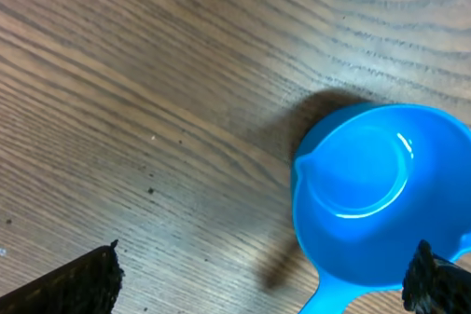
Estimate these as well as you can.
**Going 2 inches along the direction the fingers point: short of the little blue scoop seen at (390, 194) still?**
Yes

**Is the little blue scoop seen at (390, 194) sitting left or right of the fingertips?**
Right

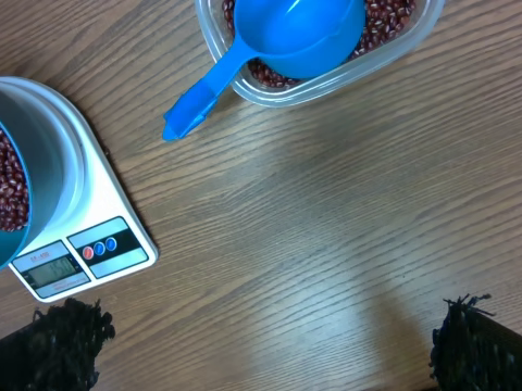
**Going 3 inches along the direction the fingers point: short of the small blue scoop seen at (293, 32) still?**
Yes

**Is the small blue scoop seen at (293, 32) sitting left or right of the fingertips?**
Right

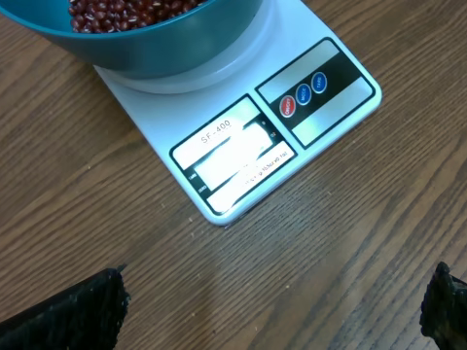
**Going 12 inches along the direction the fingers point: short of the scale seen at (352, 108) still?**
No

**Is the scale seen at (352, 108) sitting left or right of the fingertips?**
Right

